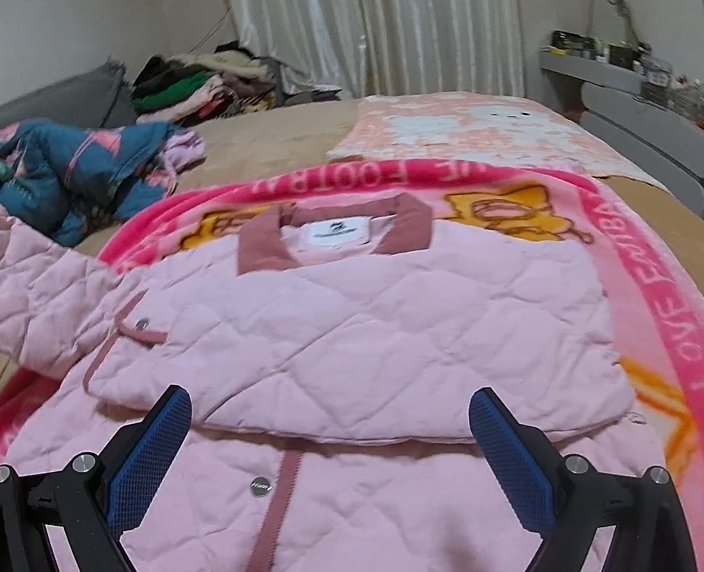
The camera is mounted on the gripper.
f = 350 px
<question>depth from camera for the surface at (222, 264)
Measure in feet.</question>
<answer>1.3</answer>
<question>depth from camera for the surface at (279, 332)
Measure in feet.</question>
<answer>0.8</answer>
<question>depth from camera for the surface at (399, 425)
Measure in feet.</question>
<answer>0.6</answer>
